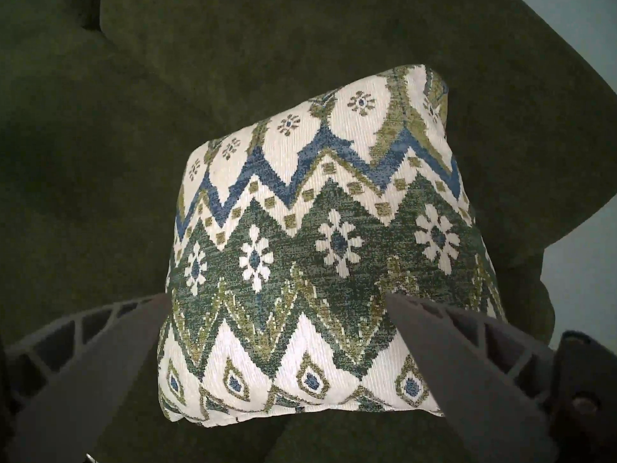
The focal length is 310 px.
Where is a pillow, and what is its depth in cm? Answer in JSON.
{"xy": [332, 205], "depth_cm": 28.2}
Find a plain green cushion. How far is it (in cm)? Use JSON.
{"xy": [261, 5], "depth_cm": 43.7}
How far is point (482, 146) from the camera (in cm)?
40.0
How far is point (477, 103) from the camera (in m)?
0.379
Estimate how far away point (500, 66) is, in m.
0.350
